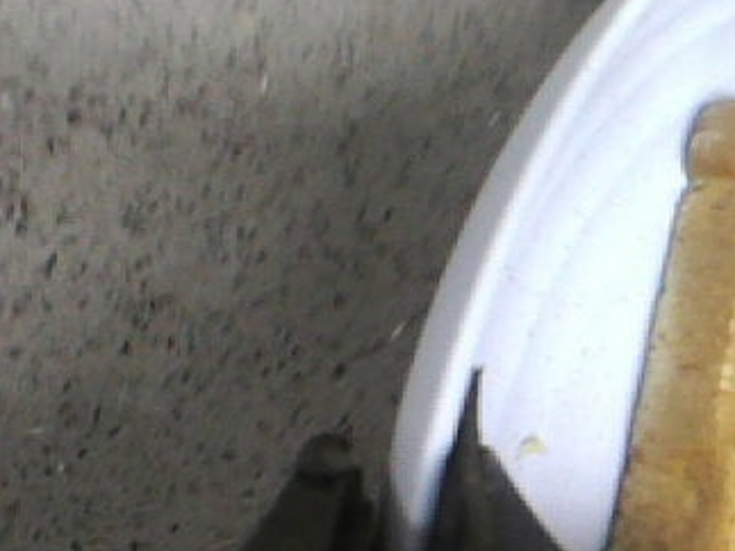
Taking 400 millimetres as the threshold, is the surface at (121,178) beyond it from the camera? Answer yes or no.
No
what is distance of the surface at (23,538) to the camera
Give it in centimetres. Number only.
19.6
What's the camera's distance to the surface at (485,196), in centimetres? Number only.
12.1
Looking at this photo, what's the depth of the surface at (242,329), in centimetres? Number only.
21.0
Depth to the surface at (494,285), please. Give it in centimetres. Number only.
11.3
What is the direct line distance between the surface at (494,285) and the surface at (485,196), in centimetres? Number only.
1.2
